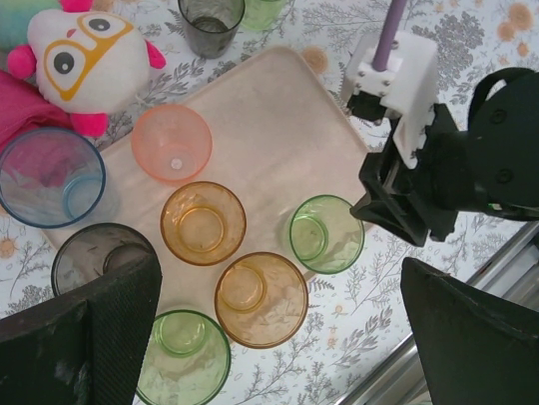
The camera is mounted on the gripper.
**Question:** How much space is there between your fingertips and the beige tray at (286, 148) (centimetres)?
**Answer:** The distance separating the beige tray at (286, 148) from the fingertips is 37.1 cm.

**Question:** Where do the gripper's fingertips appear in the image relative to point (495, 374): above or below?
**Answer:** The gripper's fingertips appear above point (495, 374) in the image.

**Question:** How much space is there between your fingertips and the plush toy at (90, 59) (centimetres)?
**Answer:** The distance separating the plush toy at (90, 59) from the fingertips is 34.8 cm.

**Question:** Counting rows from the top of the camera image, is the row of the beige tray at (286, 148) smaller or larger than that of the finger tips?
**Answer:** The row number is smaller for the beige tray at (286, 148).

